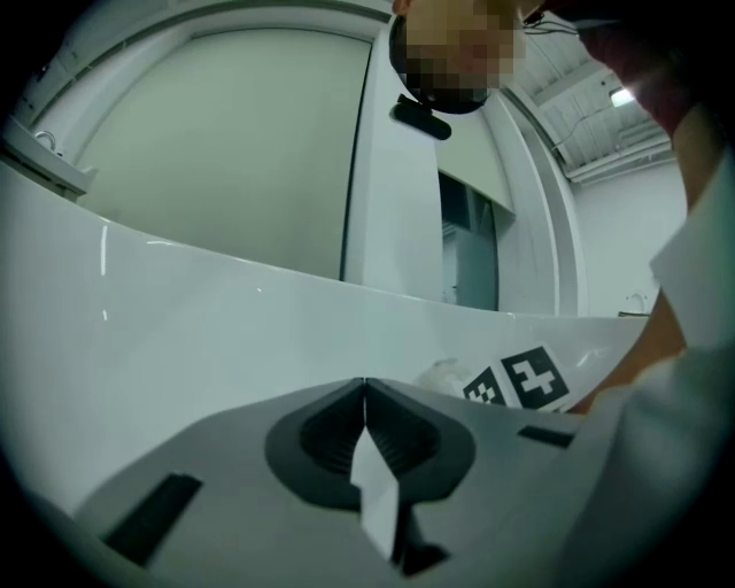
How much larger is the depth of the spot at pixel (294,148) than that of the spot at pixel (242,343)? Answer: by 21.1 centimetres
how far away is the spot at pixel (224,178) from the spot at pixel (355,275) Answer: Roughly 47.9 centimetres.
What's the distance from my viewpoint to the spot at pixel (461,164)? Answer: Approximately 65.1 centimetres.
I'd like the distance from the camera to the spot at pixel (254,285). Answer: Its depth is about 21.9 centimetres.
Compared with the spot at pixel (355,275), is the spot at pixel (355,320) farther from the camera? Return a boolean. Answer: false
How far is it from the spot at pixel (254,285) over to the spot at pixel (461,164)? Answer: About 96.2 centimetres, straight-line.
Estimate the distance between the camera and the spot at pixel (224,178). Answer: I'd estimate 35.0 centimetres.
